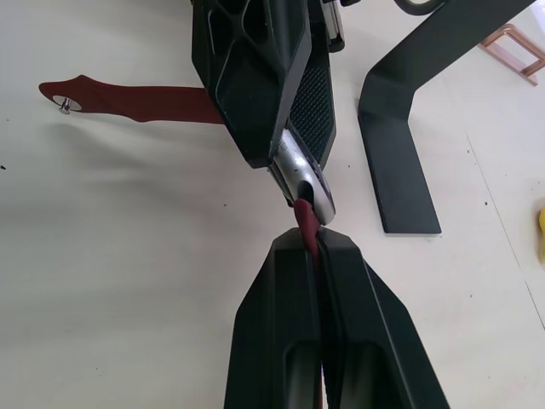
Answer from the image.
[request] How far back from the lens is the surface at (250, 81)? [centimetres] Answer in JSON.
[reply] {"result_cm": 8}
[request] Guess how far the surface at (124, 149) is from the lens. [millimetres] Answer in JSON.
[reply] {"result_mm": 153}
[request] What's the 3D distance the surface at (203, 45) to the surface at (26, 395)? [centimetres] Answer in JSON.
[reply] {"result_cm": 12}
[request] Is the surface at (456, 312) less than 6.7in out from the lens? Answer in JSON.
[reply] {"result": false}
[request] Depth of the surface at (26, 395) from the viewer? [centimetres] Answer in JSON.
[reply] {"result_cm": 11}
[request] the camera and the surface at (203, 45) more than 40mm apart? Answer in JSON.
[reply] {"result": true}
